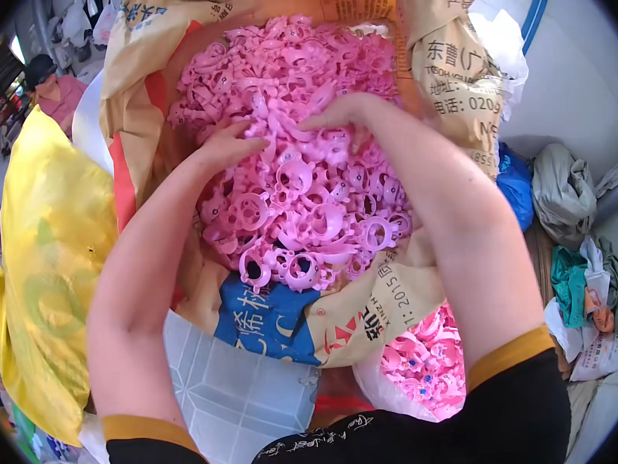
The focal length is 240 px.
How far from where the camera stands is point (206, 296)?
10.70 inches

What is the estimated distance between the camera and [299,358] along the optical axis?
295 millimetres

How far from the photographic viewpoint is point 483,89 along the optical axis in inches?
6.67

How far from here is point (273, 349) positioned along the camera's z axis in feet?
0.941

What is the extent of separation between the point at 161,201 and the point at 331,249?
0.294 meters

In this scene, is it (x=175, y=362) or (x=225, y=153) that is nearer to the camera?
(x=225, y=153)

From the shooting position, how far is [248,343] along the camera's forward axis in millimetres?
273

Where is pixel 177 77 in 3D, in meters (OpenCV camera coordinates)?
(-0.292, -0.339, 0.380)

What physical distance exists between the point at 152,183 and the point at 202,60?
344mm

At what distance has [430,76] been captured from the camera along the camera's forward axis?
0.673 feet

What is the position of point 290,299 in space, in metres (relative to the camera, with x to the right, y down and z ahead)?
(-0.029, 0.104, 0.357)

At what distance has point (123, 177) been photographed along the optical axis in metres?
0.229

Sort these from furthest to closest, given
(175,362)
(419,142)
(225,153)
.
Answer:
(175,362) → (225,153) → (419,142)

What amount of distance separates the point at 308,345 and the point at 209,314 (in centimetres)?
15.1

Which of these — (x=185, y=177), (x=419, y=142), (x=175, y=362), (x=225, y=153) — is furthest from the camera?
(x=175, y=362)

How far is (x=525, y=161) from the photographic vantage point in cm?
100.5

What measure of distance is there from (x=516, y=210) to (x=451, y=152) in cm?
118.2

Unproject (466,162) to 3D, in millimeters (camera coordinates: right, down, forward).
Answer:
(137, -60, 166)

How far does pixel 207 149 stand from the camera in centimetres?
29.0

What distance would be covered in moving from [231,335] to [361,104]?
348 mm

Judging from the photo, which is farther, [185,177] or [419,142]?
[185,177]

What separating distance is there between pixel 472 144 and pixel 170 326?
0.568m

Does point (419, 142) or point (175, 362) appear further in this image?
point (175, 362)
